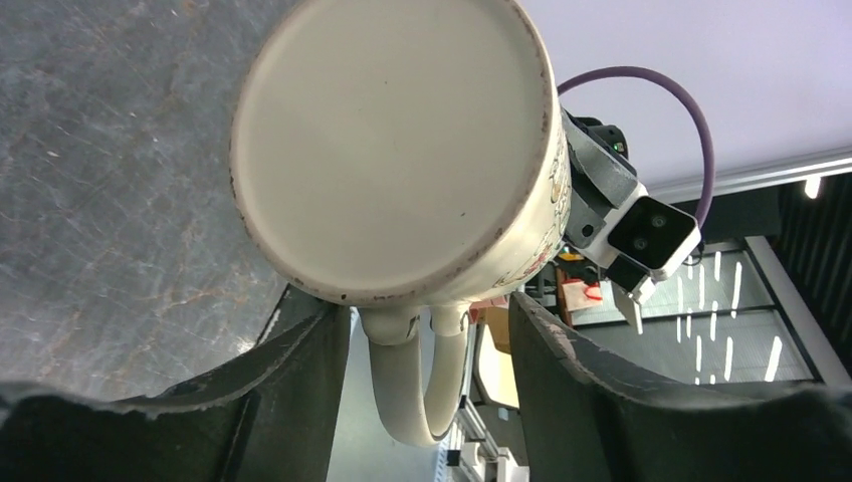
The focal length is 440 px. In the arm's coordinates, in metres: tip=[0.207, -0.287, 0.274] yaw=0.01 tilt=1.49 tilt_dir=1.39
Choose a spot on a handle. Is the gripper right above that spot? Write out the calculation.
Handle: at (415, 414)
Spot straight below the gripper: (5, 368)
Error right in the image ≈ -0.001 m
Error up in the image ≈ -0.038 m
Image right, in the arm's axes = (cos(yaw), sin(yaw)) = (cos(0.01), sin(0.01)) = (1.000, 0.010)
Image up, in the arm's axes = (-sin(yaw), cos(yaw)) = (-0.010, 1.000)
Move = error right × image right + error up × image up = -0.001 × (1.000, 0.010) + (-0.038) × (-0.010, 1.000) = (-0.001, -0.038) m
Target = tip + move = (0.207, -0.287) + (-0.001, -0.038) = (0.206, -0.325) m
Length of the move = √((-0.001)² + (-0.038)²) = 0.038 m
Lined up (within 0.02 m)? 0.038 ≥ 0.02, so no
